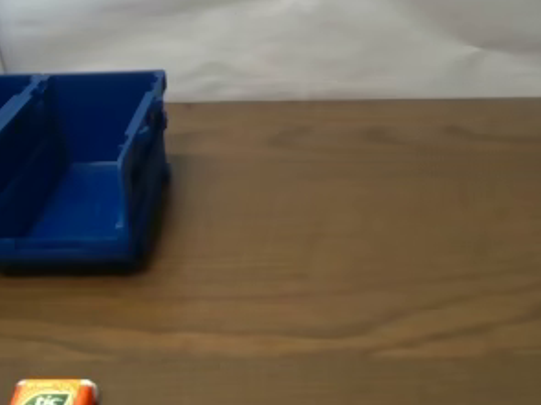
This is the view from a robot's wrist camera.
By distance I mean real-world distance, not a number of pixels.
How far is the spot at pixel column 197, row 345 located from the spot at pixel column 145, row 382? About 3.4 cm
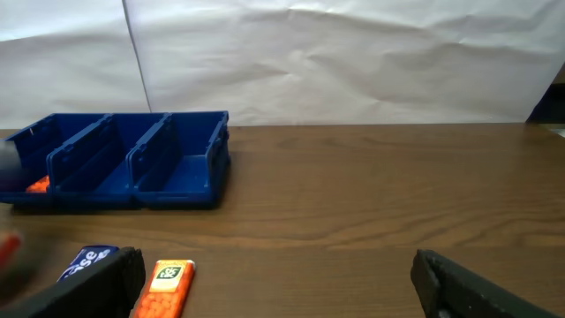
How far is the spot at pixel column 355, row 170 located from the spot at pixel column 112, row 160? About 38.9 cm
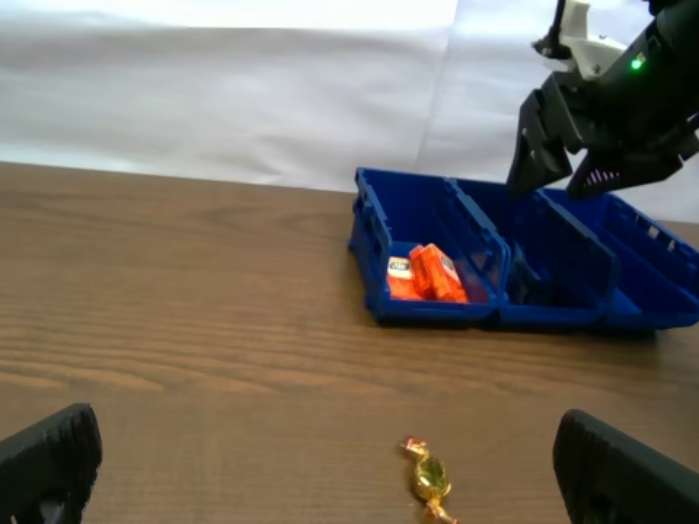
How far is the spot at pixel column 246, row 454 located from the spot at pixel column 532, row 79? About 53.0 cm
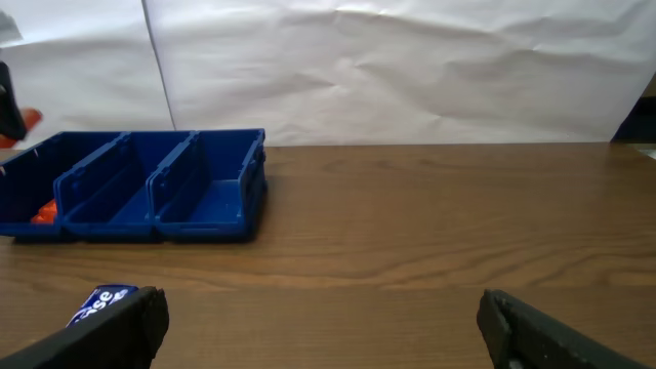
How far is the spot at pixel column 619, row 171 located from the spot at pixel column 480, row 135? About 20.8 cm
